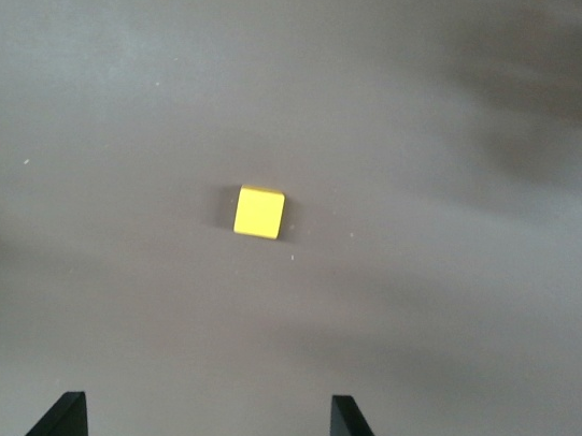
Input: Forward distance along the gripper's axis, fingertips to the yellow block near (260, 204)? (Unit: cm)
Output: about 33.1 cm
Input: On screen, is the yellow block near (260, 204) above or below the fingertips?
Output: above
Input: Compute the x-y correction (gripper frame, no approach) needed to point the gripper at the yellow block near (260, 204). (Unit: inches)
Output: 1.5 in right; 3.1 in up
